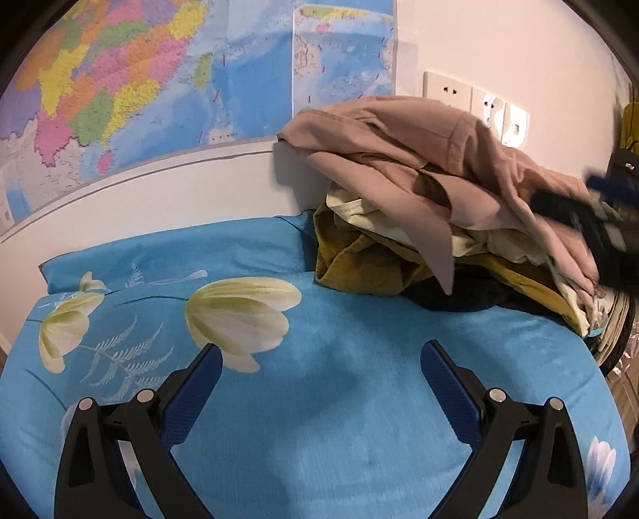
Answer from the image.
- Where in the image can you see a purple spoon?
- This image doesn't seem to have a purple spoon in it.
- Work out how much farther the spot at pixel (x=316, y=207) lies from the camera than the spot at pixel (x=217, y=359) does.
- approx. 8.5 in
